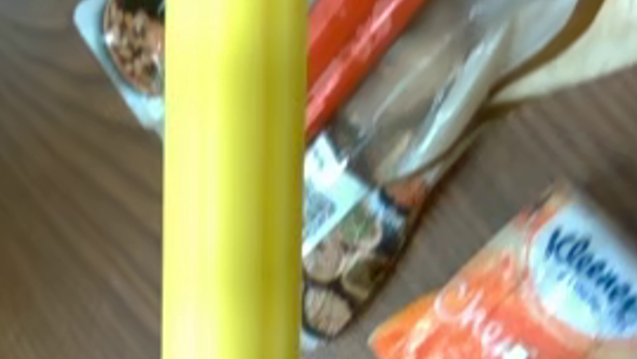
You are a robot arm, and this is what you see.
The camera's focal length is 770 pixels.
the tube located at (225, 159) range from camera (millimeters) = 73
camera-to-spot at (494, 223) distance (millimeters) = 238
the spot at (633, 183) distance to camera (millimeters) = 221
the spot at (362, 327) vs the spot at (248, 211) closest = spot at (248, 211)
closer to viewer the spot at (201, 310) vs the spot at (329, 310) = spot at (201, 310)
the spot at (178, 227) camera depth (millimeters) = 74
